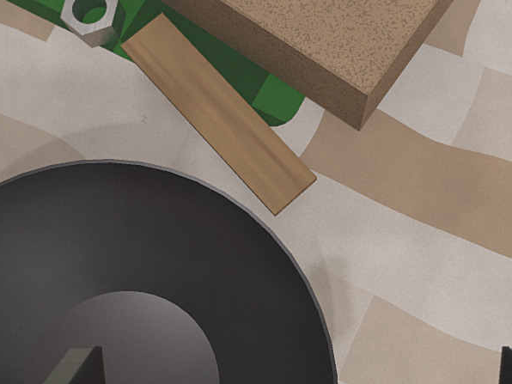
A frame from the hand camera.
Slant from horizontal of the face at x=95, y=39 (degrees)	90
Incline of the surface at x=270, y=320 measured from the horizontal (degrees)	38
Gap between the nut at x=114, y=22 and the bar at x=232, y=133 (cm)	0.5
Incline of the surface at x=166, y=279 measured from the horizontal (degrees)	33
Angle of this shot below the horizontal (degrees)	75
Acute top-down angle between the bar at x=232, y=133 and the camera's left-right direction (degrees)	49
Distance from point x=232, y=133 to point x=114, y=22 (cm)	6.1
